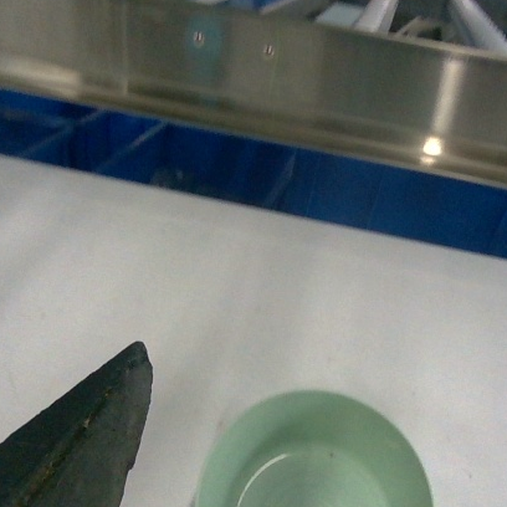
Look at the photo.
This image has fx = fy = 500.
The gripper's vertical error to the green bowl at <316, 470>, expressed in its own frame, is 7.8 inches down.
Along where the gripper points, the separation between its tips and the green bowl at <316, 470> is 4.6 inches.
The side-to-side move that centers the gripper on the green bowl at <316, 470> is 0.4 inches left.
